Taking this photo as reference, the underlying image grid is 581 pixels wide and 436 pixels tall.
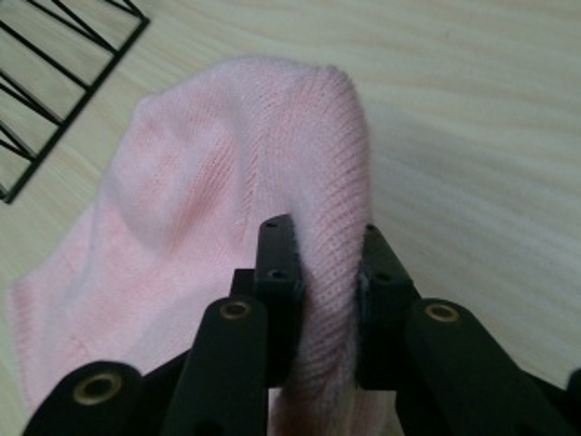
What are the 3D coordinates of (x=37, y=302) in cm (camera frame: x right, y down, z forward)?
(-13.6, 4.5, 20.5)

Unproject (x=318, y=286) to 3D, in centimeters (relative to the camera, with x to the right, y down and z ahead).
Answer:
(0.6, 1.4, 8.3)

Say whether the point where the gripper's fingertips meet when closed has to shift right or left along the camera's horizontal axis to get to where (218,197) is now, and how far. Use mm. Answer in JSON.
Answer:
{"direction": "left", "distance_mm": 32}

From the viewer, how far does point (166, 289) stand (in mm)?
168

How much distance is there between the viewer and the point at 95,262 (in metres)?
0.183

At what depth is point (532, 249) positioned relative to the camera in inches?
6.26

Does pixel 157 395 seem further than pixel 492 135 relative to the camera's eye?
No

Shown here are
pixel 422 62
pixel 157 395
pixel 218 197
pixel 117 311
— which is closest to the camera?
pixel 157 395

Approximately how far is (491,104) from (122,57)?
23.6 centimetres

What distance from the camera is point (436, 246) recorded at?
0.560 feet

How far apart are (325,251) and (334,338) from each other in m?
0.018

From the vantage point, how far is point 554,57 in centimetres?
18.0

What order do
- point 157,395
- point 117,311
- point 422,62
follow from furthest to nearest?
point 422,62
point 117,311
point 157,395

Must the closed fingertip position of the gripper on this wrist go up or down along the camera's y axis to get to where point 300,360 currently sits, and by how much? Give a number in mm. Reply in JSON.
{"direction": "down", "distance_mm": 22}

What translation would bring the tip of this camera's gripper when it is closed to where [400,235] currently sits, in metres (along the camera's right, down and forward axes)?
(0.044, 0.001, 0.064)

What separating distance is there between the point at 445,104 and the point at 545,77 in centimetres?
4.2

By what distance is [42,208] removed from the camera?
0.253 m

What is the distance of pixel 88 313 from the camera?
7.09 inches

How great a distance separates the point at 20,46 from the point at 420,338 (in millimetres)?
389

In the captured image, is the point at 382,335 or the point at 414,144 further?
the point at 414,144

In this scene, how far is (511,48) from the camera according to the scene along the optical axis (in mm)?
187

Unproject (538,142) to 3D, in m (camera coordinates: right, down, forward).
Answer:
(0.105, -0.032, 0.171)

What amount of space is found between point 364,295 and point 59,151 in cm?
26.2

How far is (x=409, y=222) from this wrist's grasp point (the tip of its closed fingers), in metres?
0.081

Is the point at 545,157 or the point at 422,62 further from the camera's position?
the point at 422,62

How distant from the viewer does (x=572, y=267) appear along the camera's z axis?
0.502ft

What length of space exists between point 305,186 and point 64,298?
0.527 feet
